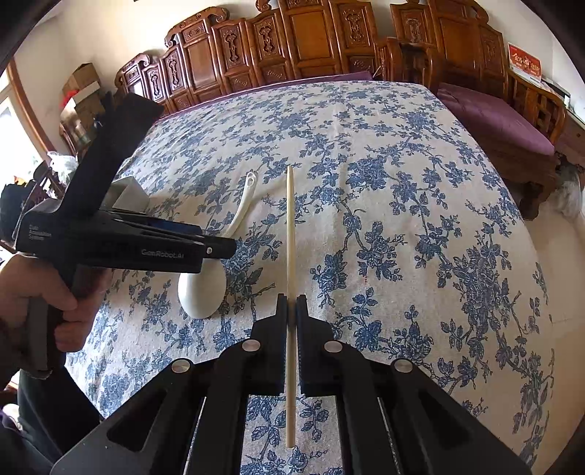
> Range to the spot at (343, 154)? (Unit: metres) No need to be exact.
Approx. 0.27 m.
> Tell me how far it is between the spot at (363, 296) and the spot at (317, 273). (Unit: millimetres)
Approx. 42 mm.
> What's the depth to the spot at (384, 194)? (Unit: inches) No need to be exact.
Approx. 9 in.
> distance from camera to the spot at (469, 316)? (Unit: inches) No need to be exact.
Approx. 5 in.
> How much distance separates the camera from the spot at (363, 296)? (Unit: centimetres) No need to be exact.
Approx. 16 cm.
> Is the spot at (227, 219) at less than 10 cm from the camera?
No.
